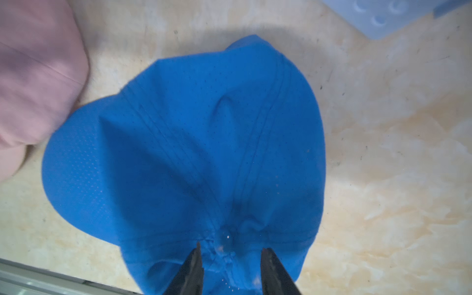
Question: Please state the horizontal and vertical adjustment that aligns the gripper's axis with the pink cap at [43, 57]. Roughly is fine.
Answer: 14 centimetres to the left, 9 centimetres up

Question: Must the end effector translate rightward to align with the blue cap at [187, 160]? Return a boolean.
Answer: false

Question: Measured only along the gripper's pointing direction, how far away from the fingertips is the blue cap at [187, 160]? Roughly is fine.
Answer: approx. 3 centimetres

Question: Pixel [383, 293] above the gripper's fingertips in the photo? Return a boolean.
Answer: false

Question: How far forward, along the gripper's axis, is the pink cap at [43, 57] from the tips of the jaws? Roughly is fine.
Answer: approx. 7 centimetres

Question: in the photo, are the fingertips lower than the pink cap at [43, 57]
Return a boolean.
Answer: true

